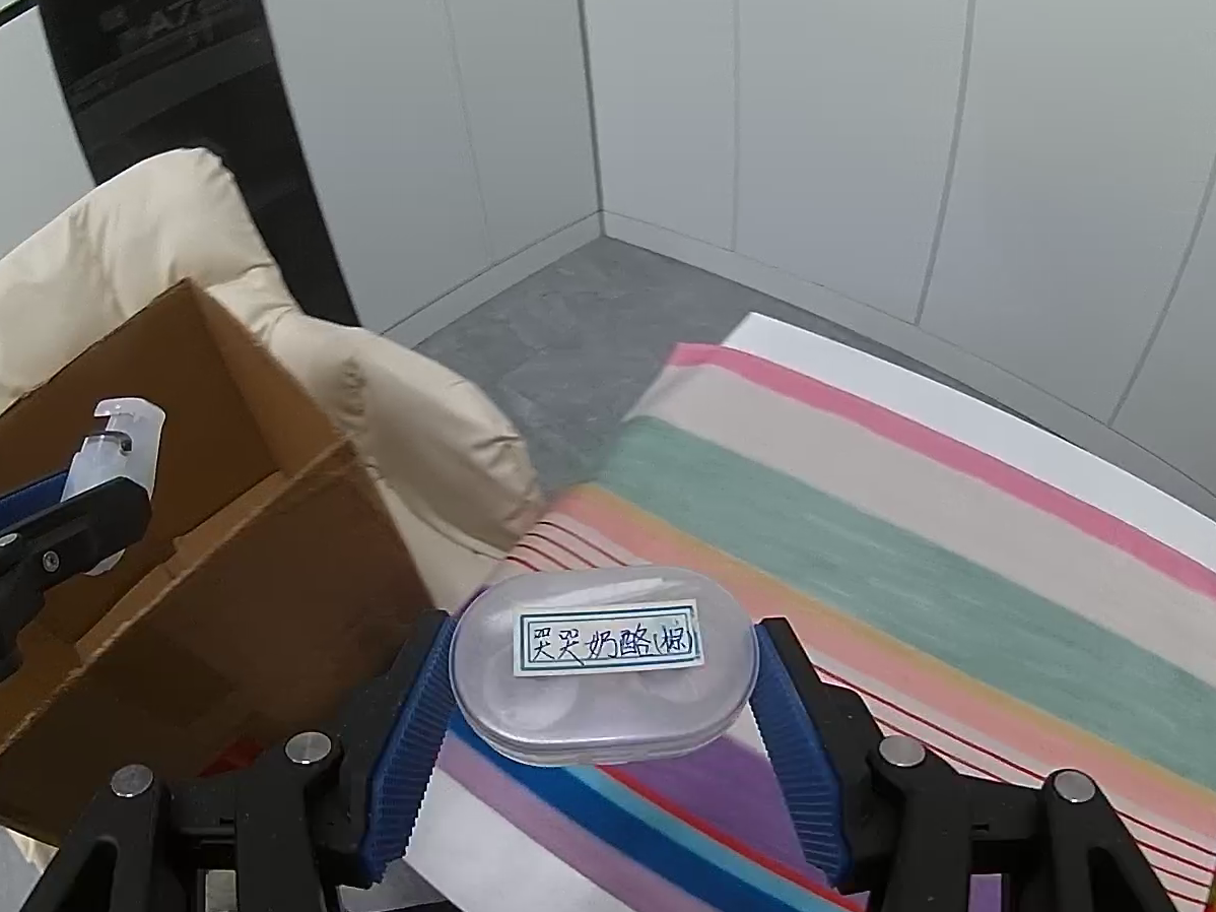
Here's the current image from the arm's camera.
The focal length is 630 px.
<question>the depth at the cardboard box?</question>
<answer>266 mm.</answer>
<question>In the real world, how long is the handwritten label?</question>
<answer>35 mm.</answer>
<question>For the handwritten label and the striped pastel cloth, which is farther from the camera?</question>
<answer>The striped pastel cloth.</answer>
